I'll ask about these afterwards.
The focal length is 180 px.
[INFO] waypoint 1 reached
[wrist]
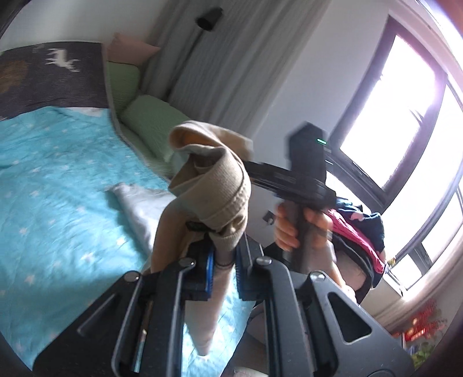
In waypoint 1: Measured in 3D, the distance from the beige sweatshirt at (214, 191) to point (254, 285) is 4.7 cm.
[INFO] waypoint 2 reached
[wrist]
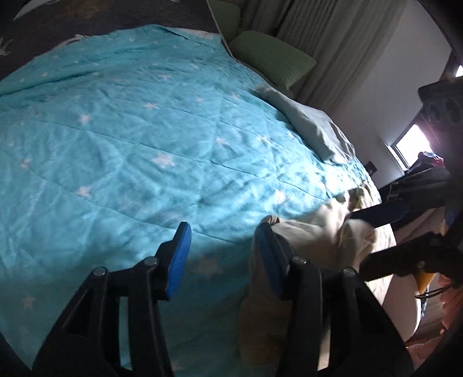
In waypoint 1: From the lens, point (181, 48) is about 91.4 cm away.
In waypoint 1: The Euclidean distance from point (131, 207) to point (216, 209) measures 43.0 cm.
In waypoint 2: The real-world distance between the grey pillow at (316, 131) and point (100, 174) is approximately 39.7 cm.
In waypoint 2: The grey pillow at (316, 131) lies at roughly 34.3 cm from the camera.
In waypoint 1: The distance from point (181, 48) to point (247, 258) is 129.1 cm.
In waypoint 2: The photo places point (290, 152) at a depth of 29.6 cm.
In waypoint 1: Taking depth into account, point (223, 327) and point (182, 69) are 128.9 cm apart.
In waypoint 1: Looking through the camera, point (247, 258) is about 8.2 cm away.
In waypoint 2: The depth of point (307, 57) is 70.1 cm.
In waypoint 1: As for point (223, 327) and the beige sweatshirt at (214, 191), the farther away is point (223, 327).
